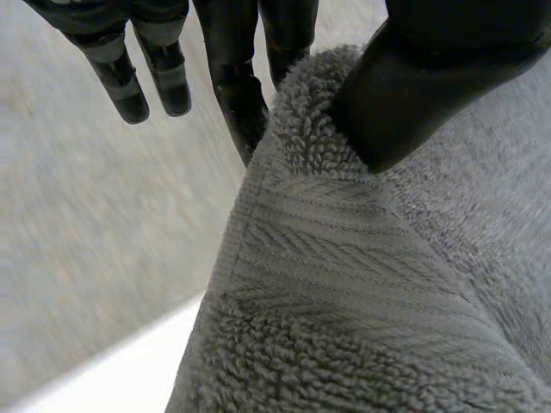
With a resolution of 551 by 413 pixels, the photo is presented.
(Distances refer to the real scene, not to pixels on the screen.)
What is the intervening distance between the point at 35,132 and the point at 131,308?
1.007 feet

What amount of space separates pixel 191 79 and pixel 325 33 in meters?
0.313

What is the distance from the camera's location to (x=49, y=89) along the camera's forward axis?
495mm

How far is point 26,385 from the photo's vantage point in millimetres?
497

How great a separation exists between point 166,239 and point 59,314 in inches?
7.56

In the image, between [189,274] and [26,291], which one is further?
[189,274]

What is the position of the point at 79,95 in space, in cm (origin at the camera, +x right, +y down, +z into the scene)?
(-30.1, -17.5, 51.2)

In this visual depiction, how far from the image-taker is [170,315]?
577 millimetres

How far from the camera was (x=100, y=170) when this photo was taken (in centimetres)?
52.9

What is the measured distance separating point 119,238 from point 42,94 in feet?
0.789

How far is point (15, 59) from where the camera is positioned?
0.475 meters

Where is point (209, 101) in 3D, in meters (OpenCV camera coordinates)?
(-0.119, -0.192, 0.603)

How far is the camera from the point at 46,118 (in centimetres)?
49.5

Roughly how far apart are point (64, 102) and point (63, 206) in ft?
0.515

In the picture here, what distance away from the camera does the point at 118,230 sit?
21.46 inches

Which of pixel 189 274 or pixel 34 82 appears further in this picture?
pixel 189 274

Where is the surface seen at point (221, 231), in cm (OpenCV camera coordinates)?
(-10.1, 4.0, 62.3)

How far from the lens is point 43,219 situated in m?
0.498

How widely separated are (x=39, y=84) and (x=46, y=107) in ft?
0.106

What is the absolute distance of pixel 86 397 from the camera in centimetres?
43.5
